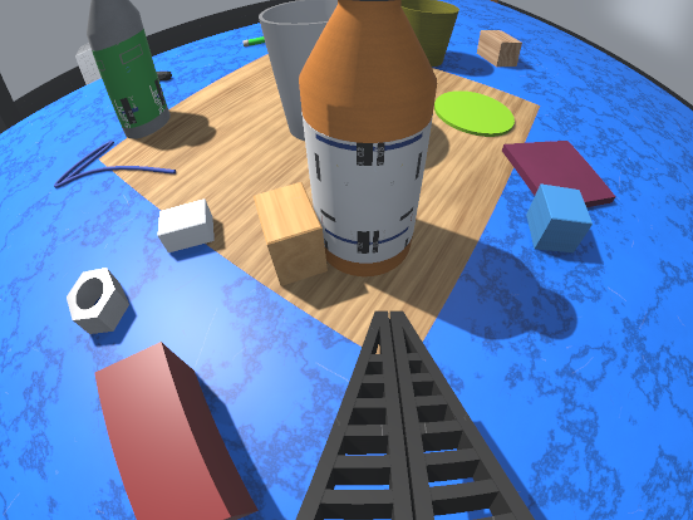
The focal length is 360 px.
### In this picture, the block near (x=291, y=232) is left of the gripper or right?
left

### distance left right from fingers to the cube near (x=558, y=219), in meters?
0.120 m right

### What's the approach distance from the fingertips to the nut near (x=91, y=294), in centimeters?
6.1 cm

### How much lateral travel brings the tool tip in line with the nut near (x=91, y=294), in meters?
0.200 m left

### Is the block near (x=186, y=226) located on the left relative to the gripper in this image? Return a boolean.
true

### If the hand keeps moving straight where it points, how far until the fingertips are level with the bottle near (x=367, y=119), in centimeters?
3.4 cm

